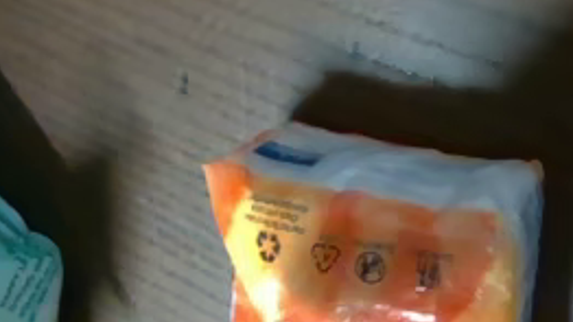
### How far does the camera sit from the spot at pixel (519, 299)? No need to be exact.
roughly 10 centimeters

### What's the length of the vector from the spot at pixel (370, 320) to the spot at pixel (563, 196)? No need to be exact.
roughly 4 centimeters

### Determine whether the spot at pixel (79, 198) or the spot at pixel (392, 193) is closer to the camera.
the spot at pixel (392, 193)

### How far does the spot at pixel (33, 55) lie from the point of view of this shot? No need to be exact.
roughly 16 centimeters

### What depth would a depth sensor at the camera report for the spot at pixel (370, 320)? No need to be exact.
roughly 10 centimeters

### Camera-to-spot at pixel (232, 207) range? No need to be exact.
roughly 12 centimeters

